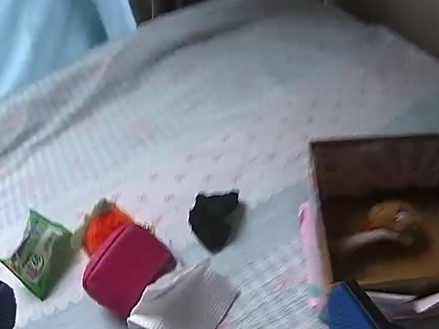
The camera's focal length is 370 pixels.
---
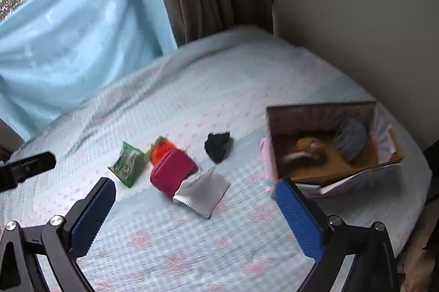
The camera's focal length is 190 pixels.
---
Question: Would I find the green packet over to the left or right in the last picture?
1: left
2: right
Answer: 1

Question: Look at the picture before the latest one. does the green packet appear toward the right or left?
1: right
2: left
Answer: 2

